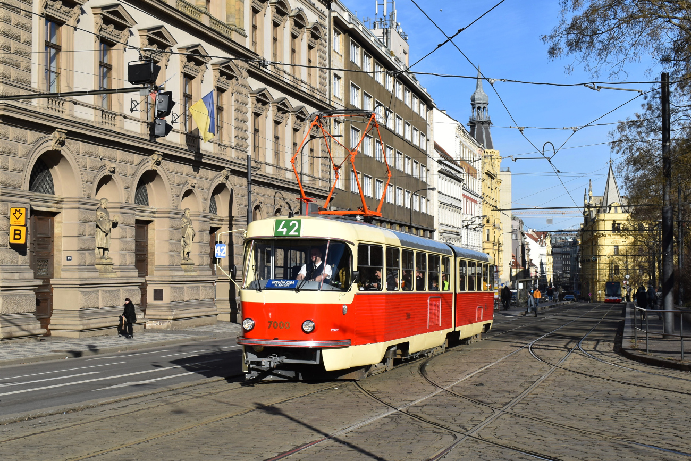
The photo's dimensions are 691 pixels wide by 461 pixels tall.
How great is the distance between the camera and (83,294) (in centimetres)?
2403

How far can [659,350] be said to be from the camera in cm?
1977

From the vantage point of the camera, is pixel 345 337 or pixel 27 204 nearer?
pixel 345 337

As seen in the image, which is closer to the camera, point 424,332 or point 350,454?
point 350,454

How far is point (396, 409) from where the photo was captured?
10.7 meters

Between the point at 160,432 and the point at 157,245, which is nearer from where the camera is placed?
the point at 160,432

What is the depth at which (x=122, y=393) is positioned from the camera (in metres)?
12.2

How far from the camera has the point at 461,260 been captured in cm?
2147

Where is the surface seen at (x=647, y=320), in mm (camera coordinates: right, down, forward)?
(8222, 2459, 20156)

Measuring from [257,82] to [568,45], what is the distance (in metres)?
20.7

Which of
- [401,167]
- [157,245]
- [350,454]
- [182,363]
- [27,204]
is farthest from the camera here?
[401,167]

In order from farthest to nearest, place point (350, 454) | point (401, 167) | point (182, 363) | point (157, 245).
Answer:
1. point (401, 167)
2. point (157, 245)
3. point (182, 363)
4. point (350, 454)

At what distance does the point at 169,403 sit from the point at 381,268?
16.7ft

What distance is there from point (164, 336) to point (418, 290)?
1185cm

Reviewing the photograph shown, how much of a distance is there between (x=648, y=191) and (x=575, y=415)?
20.8 metres

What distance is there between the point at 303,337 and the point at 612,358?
10.6 meters

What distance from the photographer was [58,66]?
941 inches

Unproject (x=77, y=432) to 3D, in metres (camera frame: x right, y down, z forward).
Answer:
(-3.23, 2.43, 8.93)

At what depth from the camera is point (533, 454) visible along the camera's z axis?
7875 mm

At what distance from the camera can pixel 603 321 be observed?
4266 cm

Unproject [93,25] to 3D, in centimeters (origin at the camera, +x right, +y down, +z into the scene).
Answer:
(-866, -704, 2548)

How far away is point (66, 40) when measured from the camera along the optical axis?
950 inches

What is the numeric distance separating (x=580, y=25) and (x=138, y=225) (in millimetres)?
18065
